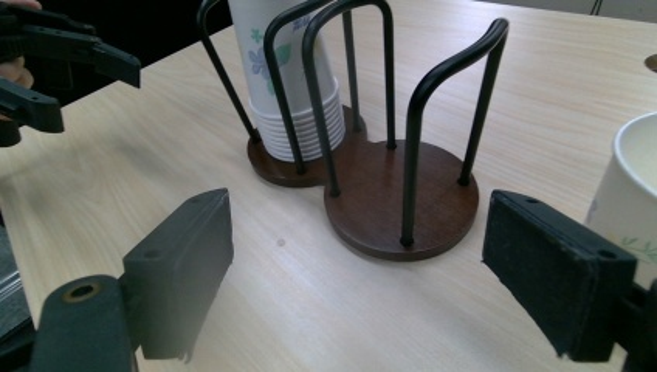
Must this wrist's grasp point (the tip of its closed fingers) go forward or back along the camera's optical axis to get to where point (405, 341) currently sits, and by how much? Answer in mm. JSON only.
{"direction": "forward", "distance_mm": 67}

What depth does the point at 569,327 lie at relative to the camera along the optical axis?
0.223ft

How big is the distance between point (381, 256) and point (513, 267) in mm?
129

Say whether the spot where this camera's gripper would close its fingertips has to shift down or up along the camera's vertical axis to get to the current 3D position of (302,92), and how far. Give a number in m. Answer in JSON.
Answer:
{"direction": "up", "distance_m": 0.071}

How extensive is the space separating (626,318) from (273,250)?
0.196 m

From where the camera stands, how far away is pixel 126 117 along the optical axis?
0.401 metres

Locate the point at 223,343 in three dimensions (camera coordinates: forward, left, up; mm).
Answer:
(194, 60, -91)

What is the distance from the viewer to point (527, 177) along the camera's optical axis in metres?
0.242

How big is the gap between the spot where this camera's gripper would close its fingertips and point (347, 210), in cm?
12.2

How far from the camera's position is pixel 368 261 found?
0.709 ft

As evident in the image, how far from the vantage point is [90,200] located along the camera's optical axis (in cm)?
30.2

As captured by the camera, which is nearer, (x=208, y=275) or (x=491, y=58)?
(x=208, y=275)

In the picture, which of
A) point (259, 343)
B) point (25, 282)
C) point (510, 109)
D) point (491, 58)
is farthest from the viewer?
point (510, 109)

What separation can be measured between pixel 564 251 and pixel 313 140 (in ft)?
0.681

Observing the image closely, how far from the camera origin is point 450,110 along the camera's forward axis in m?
0.310

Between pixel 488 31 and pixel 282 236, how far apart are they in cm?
17.4

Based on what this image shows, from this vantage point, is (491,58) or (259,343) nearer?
(491,58)

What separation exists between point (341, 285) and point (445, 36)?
1.140 feet

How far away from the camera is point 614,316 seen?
0.211 feet

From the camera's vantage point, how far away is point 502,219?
89mm

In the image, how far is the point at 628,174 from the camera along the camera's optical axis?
0.134m

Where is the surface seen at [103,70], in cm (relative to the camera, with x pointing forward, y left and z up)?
(27.6, 18.6, 9.5)

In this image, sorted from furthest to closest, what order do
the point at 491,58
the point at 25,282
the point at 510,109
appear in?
the point at 510,109 → the point at 25,282 → the point at 491,58

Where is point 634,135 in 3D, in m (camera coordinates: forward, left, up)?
(0.160, -0.147, 0.024)

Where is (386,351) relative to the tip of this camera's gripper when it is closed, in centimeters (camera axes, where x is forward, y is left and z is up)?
(6.5, -2.2, -8.1)

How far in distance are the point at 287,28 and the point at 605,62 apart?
0.315 m
